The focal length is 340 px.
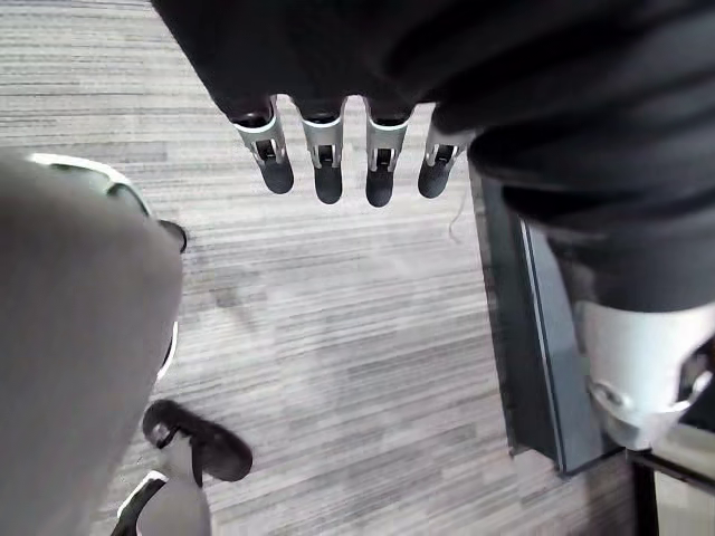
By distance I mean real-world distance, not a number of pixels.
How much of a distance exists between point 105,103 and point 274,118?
573mm

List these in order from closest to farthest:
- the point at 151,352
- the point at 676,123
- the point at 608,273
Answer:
the point at 676,123
the point at 608,273
the point at 151,352

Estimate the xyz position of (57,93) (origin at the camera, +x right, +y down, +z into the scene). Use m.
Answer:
(-0.452, -0.268, 0.489)

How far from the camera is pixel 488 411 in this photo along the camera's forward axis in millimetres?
732

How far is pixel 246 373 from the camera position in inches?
22.65

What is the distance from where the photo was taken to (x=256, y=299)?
57.8 centimetres

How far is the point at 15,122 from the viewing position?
47.3 centimetres

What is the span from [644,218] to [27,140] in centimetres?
70.4

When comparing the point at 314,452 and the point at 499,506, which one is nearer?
the point at 314,452

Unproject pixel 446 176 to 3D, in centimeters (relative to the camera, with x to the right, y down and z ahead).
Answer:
(3.5, -4.6, 15.4)

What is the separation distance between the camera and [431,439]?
0.69 meters

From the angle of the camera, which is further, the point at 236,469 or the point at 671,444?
the point at 671,444

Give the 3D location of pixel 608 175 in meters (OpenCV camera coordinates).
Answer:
(0.041, -0.018, 0.059)

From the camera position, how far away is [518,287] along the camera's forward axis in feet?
2.15

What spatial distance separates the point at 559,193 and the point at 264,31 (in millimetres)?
65

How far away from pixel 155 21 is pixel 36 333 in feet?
2.12

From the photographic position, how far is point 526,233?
0.62 meters

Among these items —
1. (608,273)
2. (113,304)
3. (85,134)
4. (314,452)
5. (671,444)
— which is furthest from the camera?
(671,444)

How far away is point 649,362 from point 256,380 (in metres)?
0.58

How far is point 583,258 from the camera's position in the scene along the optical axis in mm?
75

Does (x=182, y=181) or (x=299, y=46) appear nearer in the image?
(x=299, y=46)

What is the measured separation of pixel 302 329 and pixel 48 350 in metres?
0.51

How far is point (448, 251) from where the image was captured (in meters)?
0.69
